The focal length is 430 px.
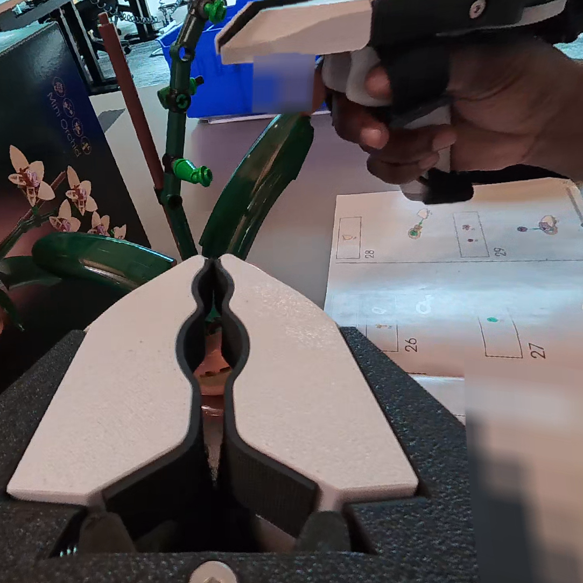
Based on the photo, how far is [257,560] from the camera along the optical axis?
0.05 metres

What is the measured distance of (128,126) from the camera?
623mm

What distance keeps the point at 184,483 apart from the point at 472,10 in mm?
183

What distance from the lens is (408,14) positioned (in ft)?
0.54

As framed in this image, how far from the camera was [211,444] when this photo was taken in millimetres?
244

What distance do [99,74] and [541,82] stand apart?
3564mm

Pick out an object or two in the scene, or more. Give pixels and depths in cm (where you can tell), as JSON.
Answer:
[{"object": "brown stick", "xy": [130, 108], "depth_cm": 16.5}, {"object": "open instruction booklet", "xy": [480, 276], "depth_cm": 31.9}, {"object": "tan pot", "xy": [209, 365]}, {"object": "blue bin", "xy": [211, 86]}]

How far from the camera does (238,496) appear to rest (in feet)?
0.25

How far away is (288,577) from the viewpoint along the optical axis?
2.03 inches

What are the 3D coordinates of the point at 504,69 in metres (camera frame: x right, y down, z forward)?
(0.088, -0.097, 0.210)

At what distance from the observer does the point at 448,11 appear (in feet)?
0.55

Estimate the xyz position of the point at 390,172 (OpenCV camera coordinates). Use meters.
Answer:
(0.049, -0.066, 0.252)

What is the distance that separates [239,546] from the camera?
0.674 ft
